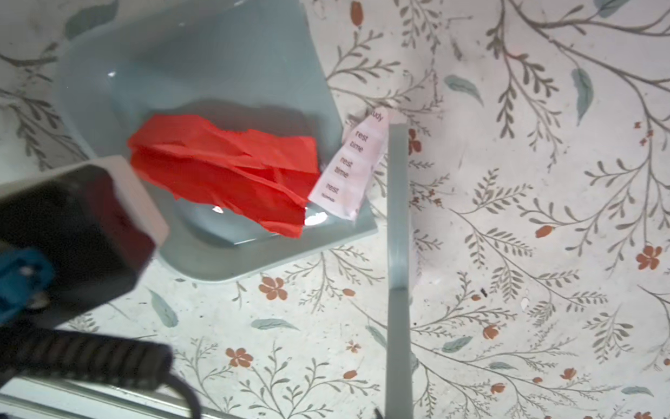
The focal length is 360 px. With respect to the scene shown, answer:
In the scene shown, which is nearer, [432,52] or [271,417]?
[432,52]

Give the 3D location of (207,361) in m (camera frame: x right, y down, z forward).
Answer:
(-0.088, 0.102, 0.275)

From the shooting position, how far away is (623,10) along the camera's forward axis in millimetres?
163

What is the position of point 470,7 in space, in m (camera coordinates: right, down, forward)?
(0.066, -0.090, 0.172)

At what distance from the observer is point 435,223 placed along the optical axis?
0.216m

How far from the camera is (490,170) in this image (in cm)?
20.0

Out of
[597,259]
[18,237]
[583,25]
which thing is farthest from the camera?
[597,259]

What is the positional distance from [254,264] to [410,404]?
0.152 meters

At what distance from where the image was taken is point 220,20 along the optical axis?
19.0 centimetres

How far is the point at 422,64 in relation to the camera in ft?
0.605

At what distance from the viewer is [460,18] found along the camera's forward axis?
0.175 m

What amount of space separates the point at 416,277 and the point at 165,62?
0.174 meters

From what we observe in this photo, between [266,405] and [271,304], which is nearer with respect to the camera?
[271,304]

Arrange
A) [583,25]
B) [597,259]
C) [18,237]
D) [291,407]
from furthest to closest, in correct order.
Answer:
[291,407] → [597,259] → [583,25] → [18,237]

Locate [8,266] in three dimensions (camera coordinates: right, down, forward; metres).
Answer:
(-0.070, 0.012, 0.096)

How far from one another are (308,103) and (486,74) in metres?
0.093

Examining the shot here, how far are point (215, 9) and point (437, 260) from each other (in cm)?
17.0

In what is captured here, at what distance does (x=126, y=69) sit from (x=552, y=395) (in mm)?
347

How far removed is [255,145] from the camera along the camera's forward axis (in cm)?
20.1

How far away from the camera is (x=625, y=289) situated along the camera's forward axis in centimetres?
21.8

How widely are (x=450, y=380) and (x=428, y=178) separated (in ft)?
0.510

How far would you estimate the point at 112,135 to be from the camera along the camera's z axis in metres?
0.206

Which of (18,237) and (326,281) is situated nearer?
(18,237)
